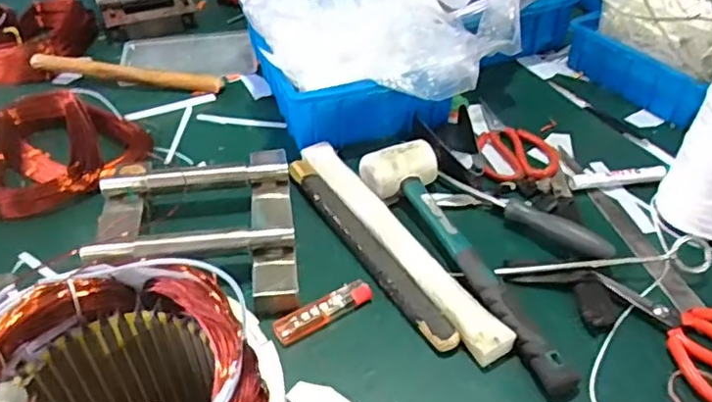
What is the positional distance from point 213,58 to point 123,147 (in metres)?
0.23

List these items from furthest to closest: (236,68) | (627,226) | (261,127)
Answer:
1. (236,68)
2. (261,127)
3. (627,226)

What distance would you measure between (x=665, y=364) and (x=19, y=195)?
614mm

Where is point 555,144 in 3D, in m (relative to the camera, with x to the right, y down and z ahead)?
(0.222, -0.063, 0.665)

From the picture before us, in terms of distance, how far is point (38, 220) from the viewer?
0.61m

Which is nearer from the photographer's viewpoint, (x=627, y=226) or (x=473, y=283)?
(x=473, y=283)

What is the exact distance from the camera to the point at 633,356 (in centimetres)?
46.8

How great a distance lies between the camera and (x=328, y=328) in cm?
49.3

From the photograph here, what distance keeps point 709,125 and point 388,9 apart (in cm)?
34.6

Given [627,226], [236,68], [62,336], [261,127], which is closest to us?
[62,336]

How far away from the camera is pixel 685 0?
66.5 cm

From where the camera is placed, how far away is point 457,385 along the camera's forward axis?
454 millimetres

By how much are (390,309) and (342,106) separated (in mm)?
240

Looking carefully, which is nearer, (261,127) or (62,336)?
(62,336)

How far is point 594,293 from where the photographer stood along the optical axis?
0.51 meters

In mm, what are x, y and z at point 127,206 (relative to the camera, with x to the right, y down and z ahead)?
(-216, 5, 566)

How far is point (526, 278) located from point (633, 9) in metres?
0.37

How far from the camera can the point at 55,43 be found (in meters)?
0.80

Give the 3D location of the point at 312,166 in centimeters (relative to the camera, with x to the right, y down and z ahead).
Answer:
(-4.5, -3.6, 62.5)

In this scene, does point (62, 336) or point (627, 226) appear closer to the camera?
point (62, 336)

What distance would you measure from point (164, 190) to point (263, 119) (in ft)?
0.59

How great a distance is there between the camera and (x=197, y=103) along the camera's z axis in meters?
0.74

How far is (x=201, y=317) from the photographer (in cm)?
29.3
